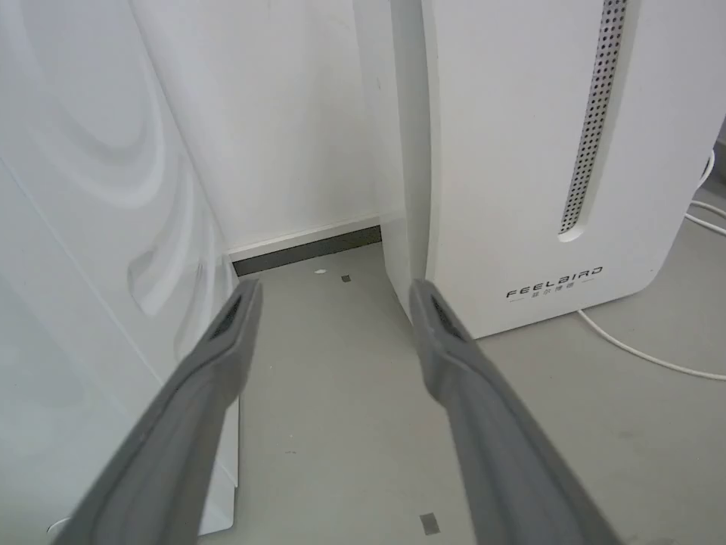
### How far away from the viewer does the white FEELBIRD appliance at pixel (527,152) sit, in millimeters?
about 390 millimeters

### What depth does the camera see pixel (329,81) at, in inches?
about 25.2 inches

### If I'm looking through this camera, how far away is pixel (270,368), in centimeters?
about 60.9 centimeters

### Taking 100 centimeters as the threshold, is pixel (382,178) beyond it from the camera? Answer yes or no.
no

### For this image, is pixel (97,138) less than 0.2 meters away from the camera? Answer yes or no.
no

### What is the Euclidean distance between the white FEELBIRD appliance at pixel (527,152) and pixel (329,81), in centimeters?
about 39.7 centimeters

